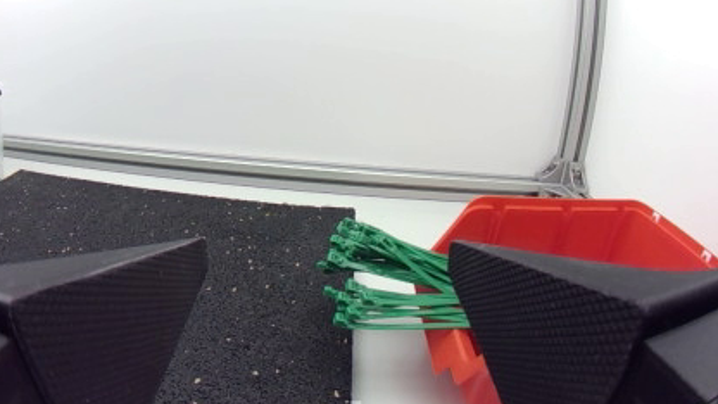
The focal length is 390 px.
The actual distance between the spot at <518, 95> and the spot at <639, 164> is close to 9 in.
The depth of the spot at <275, 185> is 24 in.
Looking through the camera, the spot at <371, 346> is about 13 in away.
From the lens, the spot at <363, 256> is about 12 in away.
The spot at <518, 95> has a depth from the camera of 24 in.
Depth comparison of the spot at <118, 95> and the spot at <261, 351>: the farther is the spot at <118, 95>.
In this image, the depth of the spot at <639, 164> is roughly 18 in.
